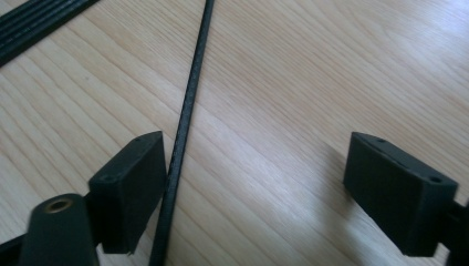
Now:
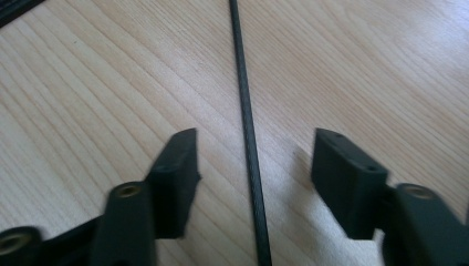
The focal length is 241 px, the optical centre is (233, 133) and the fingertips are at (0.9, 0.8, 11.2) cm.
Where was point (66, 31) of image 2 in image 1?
[76, 66]
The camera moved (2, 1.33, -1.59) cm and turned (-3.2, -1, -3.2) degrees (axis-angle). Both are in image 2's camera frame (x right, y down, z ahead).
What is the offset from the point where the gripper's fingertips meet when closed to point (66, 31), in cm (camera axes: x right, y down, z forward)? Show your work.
Same point in image 1: (76, 66)
Lens distortion: small
Corrected for the turn = (76, 66) rotated by (3.2, 1, 3.2) degrees = (84, 43)
Disparity in x = 84 - 66 = 18 px
Pixels from centre = 84 - 233 = -149 px
Depth = (focal length * move right - pixels from centre * move ahead) / disparity = (241 * 2 - (-149) * (-1.59)) / 18 = (482 - 236.91) / 18 = 245.09 / 18 = 13.6 cm
Right of the camera = (x - centre x) * depth / focal length = (66 - 233) * 13.6 / 241 = -9.4 cm
Down from the camera = (y - centre y) * depth / focal length = (31 - 133) * 13.6 / 241 = -5.8 cm
From the fingertips = (right, down, depth) - fingertips = (-9.4, -5.8, 13.6) - (0.9, 0.8, 11.2) = (-10.3, -6.6, 2.4) cm
Between the fingers? no
